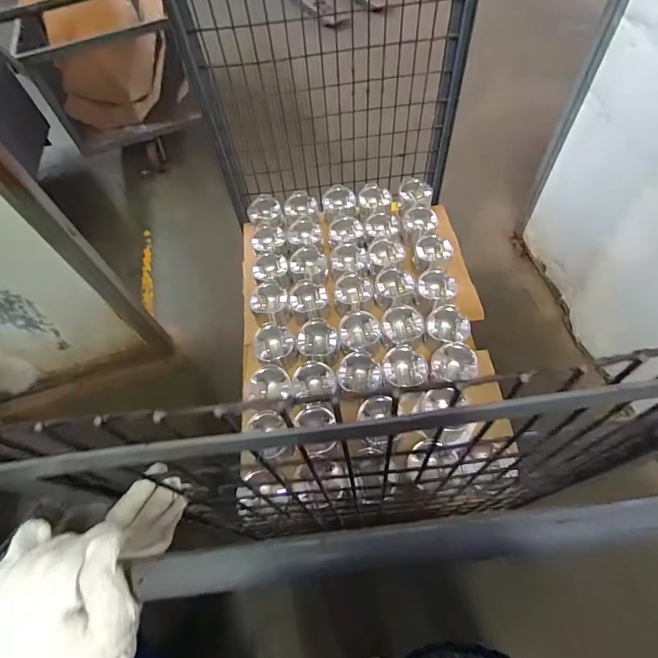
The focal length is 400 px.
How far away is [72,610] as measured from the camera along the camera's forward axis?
0.282 metres

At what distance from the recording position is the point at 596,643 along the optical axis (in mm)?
387

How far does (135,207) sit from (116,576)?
7.380ft

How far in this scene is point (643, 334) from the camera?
1.232m

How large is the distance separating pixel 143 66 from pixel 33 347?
161.9cm

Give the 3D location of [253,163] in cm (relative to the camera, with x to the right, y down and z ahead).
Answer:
(-23.4, -51.3, 123.5)

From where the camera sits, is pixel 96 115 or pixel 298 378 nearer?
pixel 298 378

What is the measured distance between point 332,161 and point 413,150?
0.849 ft

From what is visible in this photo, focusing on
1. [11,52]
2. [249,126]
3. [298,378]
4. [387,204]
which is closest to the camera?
[298,378]

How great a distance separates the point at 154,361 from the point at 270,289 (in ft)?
1.805

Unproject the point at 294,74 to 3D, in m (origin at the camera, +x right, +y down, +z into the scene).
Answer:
(-0.090, -0.661, 1.032)

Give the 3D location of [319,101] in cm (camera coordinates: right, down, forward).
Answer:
(-2.6, -62.7, 109.8)

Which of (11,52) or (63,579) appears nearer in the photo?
(63,579)

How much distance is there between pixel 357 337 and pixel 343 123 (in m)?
0.630

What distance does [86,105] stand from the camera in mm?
2083

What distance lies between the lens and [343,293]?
3.826ft

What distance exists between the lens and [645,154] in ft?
3.590

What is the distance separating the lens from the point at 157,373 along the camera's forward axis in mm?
1329

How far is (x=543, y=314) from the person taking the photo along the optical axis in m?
1.600

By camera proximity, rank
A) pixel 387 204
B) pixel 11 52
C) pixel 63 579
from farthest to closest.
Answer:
1. pixel 11 52
2. pixel 387 204
3. pixel 63 579

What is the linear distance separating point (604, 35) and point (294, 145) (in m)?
0.921

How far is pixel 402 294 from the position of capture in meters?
1.140

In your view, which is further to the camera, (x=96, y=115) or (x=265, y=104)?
(x=96, y=115)
